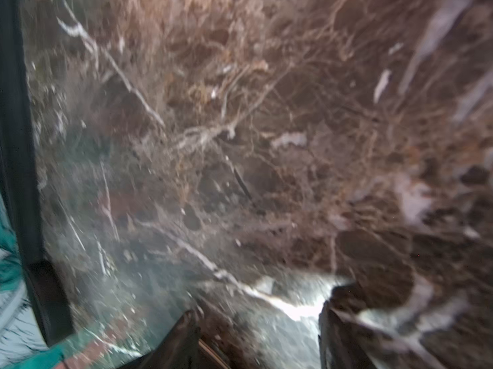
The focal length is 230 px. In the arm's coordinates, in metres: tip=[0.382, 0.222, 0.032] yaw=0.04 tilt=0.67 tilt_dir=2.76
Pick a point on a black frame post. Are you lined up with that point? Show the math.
Black frame post: pixel (7, 125)
Where the gripper would land if lowered straight down: (279, 296)
Offset right in the picture ≈ -0.409 m
Offset up in the picture ≈ 0.088 m
Picture right, in the arm's axes = (cos(yaw), sin(yaw)) = (cos(0.04), sin(0.04)) = (0.999, 0.040)
Picture up, in the arm's axes = (-sin(yaw), cos(yaw)) = (-0.040, 0.999)
Move = offset right * picture right + offset up * picture up = -0.409 * (0.999, 0.040) + 0.088 * (-0.040, 0.999) = (-0.412, 0.072) m
Target = tip + move = (0.382, 0.222) + (-0.412, 0.072) = (-0.030, 0.294) m
Length of the move = sqrt((-0.412)^2 + 0.072^2) = 0.418 m
Lined up (within 0.02 m)? 0.418 >= 0.02, so no
